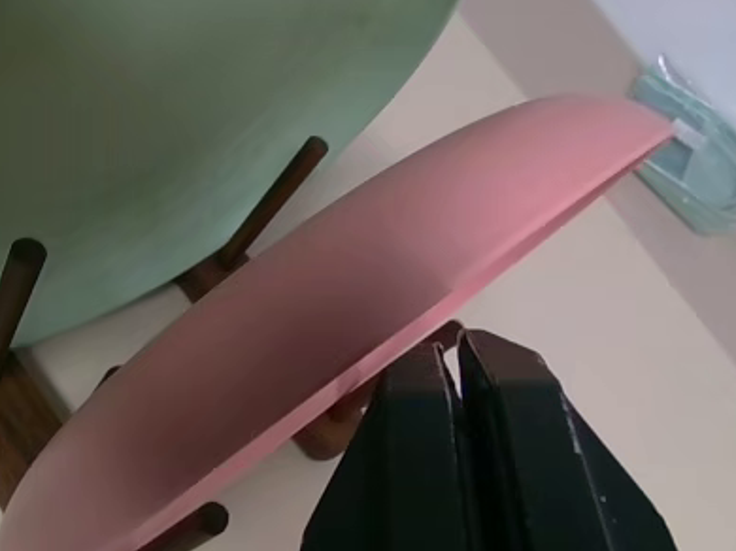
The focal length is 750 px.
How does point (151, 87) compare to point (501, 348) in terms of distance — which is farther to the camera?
point (151, 87)

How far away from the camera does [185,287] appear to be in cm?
28.1

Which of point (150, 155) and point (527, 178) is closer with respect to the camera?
point (527, 178)

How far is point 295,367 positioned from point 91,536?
40mm

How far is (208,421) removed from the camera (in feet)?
0.33

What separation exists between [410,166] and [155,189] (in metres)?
0.15

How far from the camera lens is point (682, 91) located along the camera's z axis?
0.65m

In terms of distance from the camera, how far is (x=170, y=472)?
4.01 inches

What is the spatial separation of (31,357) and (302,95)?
12.8cm

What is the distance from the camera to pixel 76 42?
182mm

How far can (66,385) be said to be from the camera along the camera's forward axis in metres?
0.26

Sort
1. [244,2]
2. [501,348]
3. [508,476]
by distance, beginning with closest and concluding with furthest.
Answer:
1. [508,476]
2. [501,348]
3. [244,2]

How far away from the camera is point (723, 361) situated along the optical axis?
1.664 feet

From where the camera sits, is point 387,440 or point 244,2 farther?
point 244,2

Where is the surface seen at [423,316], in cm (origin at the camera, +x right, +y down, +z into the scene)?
(0.7, 0.5, 9.9)

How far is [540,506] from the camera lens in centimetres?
6.2

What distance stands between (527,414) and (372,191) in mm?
59

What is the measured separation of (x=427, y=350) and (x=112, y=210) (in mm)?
174

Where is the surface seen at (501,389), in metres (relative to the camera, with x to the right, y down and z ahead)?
(0.013, 0.012, 0.075)

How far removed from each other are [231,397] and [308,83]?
17.2 centimetres

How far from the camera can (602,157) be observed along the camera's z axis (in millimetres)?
118

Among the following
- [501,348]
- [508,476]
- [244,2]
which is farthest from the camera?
[244,2]

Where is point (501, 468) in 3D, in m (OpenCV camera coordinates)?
(0.012, 0.018, 0.067)
